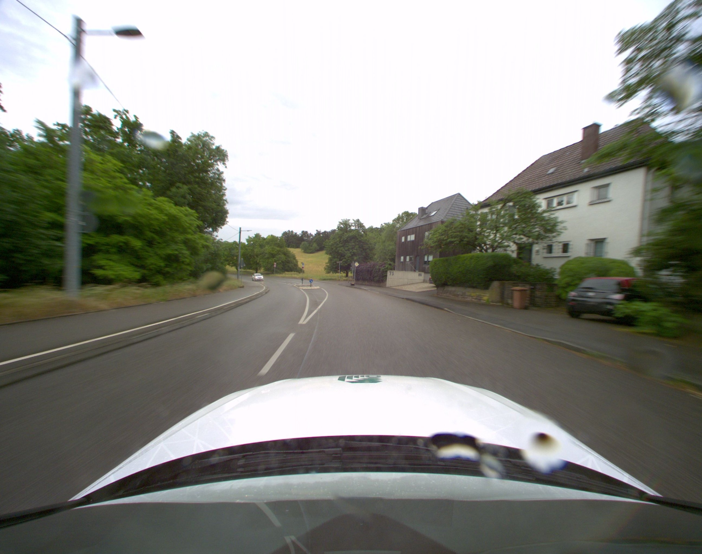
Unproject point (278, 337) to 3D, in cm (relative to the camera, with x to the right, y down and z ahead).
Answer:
(-193, 154, 656)

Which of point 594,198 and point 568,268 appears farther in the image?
point 594,198

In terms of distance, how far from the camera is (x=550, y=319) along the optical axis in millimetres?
8415

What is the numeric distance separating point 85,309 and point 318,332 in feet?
24.8

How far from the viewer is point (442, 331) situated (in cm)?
727

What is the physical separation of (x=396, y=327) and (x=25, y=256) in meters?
12.6

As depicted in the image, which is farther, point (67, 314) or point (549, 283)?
point (549, 283)

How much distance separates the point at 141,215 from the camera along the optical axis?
12.5 meters

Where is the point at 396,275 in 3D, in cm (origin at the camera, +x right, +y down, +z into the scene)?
(452, 3, 2909)

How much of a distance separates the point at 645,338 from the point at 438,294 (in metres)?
13.0

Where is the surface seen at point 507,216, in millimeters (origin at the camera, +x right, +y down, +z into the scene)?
(9932, -3832, 17152)

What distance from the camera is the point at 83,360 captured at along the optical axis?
480cm

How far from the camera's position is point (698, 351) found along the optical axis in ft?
15.6

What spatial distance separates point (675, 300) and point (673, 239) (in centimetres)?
139

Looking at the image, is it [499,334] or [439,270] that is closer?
[499,334]

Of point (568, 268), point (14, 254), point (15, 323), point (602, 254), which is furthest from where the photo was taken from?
point (602, 254)

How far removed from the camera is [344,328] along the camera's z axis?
25.5 feet

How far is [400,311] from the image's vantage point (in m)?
11.3

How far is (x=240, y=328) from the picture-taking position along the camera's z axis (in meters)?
7.74

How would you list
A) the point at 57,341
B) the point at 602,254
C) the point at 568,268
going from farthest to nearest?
the point at 602,254
the point at 568,268
the point at 57,341

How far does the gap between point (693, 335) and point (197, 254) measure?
67.1 ft

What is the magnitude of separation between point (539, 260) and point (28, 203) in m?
24.5

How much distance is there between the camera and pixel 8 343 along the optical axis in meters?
4.90
